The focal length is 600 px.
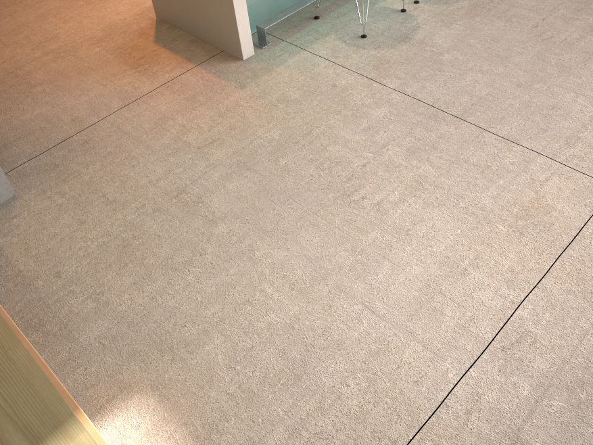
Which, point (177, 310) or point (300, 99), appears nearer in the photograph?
point (177, 310)

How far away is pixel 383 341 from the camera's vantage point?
1.91 m

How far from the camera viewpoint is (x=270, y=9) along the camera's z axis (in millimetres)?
3271

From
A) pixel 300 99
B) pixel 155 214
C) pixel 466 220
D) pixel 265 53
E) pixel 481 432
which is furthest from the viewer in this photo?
pixel 265 53

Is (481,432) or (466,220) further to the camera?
(466,220)

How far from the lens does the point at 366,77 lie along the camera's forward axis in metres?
2.88

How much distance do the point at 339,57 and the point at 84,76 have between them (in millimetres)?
1350

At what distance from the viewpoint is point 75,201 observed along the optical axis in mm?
2474

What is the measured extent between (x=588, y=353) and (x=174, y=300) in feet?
4.34

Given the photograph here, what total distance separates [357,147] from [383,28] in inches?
39.5

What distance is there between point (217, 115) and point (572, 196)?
5.14 feet

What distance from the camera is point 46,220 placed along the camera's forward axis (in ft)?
7.92

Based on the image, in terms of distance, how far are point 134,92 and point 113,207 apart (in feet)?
2.65

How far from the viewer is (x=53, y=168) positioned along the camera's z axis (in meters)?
2.63

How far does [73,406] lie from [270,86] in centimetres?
175

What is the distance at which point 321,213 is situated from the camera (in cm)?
230

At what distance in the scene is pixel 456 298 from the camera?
1.99 metres

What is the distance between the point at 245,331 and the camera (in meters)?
1.98

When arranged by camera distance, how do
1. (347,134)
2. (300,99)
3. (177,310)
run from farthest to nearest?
(300,99) → (347,134) → (177,310)

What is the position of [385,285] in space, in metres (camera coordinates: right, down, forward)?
(0.30, 0.21, 2.05)

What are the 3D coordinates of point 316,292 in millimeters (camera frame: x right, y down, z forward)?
(69, 235, 2056)

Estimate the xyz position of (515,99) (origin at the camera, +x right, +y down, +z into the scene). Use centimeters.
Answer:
(99, -56, 266)

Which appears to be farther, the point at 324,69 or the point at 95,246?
the point at 324,69
